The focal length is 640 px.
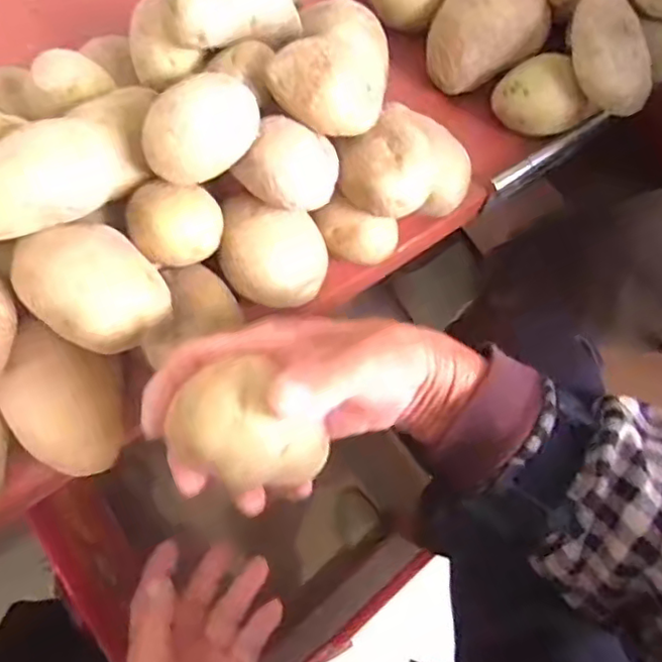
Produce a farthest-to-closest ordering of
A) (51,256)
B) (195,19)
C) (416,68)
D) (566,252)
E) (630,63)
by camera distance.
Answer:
(566,252) > (416,68) > (630,63) > (195,19) > (51,256)

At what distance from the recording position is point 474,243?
73.7 centimetres

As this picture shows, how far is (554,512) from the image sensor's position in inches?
11.78

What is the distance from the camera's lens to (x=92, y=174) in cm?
29.7

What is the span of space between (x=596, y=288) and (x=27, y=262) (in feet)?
1.309

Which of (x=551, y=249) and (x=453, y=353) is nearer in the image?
(x=453, y=353)

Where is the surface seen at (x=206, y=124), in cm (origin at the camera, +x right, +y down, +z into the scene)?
(-5.9, -9.7, 29.9)

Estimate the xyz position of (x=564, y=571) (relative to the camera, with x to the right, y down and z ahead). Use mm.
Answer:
(109, 112, 300)

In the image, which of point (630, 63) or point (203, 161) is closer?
point (203, 161)

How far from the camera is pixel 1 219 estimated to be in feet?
0.927

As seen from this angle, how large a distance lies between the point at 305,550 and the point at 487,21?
1.868 ft

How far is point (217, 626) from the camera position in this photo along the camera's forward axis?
0.391m

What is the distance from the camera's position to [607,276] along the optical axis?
1.588 feet

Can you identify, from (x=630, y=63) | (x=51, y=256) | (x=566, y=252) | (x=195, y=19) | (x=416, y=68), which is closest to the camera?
(x=51, y=256)

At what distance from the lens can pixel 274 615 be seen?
38.9cm

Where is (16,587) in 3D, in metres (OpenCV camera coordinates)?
(-0.359, 0.293, 0.727)

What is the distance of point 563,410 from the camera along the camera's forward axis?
0.997 ft

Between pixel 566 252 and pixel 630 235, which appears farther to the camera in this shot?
pixel 566 252

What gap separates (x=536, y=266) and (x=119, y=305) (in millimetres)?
374

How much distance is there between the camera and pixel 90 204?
0.297 m

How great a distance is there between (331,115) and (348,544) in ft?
1.642

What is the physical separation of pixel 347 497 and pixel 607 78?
0.530 metres

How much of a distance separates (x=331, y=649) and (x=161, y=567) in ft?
0.507
